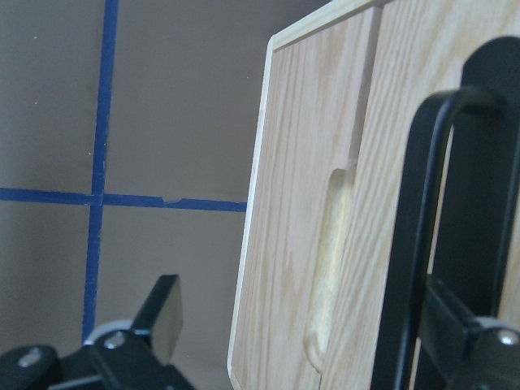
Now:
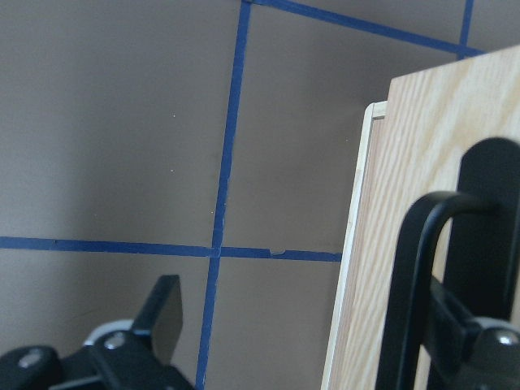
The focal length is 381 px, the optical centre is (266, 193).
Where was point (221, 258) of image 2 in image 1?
[104, 207]
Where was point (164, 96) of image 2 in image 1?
[21, 13]
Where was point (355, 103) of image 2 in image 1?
[258, 35]
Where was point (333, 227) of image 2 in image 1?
[236, 173]
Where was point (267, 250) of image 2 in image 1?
[160, 198]
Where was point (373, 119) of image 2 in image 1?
[274, 51]
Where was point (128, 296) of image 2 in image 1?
out of view
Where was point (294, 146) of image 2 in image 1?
[186, 81]
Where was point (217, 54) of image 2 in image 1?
out of view
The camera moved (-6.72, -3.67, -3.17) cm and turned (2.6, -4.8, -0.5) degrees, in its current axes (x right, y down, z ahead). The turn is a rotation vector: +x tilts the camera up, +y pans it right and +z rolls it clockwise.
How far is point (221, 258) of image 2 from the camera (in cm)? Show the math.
Same point in image 1: (104, 207)
Lens distortion: small
Corrected for the turn = (104, 207) rotated by (-2.6, 4.8, 0.5) degrees = (140, 222)
Disparity in x = 140 - 221 = -81 px
Pixels from centre = 140 - 266 = -126 px
Depth = (focal length × move right - pixels from centre × move ahead) / disparity = (381 × (-6.72) - (-126) × (-3.17)) / (-81) = (-2560.32 - 399.42) / (-81) = -2959.74 / (-81) = 36.5 cm
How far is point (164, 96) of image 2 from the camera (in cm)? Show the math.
Same point in image 1: (21, 13)
Lens distortion: small
Corrected for the turn = (21, 13) rotated by (-2.6, 4.8, 0.5) degrees = (69, 40)
Disparity in x = 69 - 164 = -95 px
Pixels from centre = 69 - 266 = -197 px
Depth = (focal length × move right - pixels from centre × move ahead) / disparity = (381 × (-6.72) - (-197) × (-3.17)) / (-95) = (-2560.32 - 624.49) / (-95) = -3184.81 / (-95) = 33.5 cm
